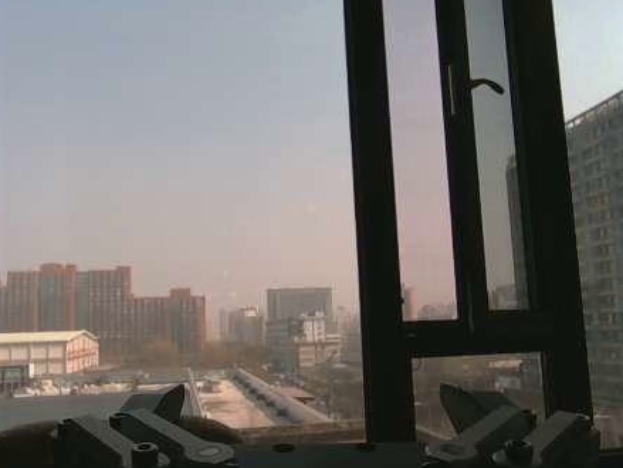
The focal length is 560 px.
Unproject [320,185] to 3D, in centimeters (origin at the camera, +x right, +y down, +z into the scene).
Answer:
(2.1, -12.1, 143.5)

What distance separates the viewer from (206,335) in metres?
1.287

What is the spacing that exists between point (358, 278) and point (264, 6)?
74.7 cm

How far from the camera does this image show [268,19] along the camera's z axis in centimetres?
149.0

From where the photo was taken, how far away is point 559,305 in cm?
155.0

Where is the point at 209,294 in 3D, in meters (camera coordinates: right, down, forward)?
(-0.239, 0.142, 1.306)

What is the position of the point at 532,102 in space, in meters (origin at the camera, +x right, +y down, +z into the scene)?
(0.618, -0.365, 1.627)

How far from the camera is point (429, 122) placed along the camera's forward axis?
5.069 ft

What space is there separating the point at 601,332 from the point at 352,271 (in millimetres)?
739

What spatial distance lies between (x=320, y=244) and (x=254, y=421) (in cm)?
45.5

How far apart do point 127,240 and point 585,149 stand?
1297 millimetres

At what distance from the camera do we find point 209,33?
1.432 m

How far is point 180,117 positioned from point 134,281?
0.412m

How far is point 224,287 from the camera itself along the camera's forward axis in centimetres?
131.9

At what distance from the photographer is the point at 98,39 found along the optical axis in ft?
4.432

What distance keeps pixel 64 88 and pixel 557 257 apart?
52.46 inches

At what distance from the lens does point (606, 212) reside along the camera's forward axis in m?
1.655

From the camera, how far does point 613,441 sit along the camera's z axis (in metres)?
1.535
